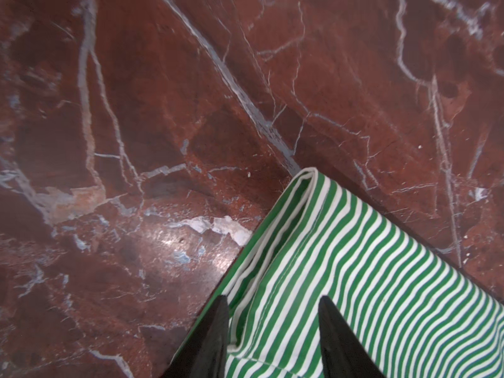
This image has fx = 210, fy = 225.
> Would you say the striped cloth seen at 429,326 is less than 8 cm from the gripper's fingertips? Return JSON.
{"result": false}
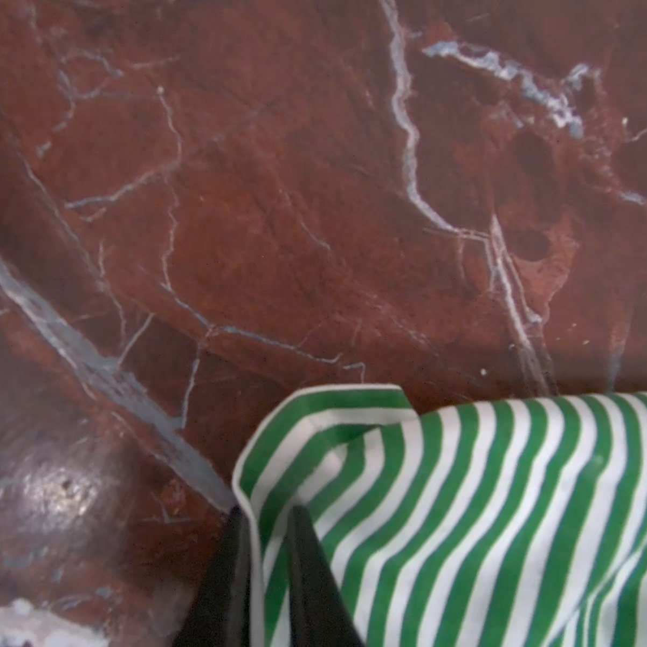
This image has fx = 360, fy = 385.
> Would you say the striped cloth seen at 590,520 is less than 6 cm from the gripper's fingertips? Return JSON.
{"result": false}
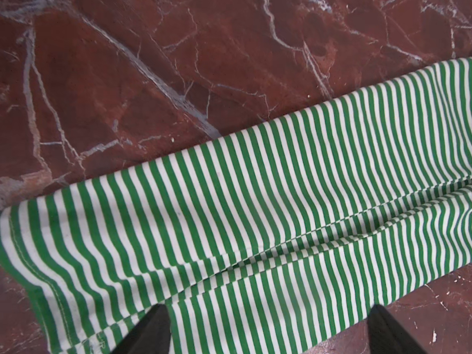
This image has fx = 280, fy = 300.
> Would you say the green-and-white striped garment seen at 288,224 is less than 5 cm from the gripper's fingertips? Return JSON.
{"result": false}
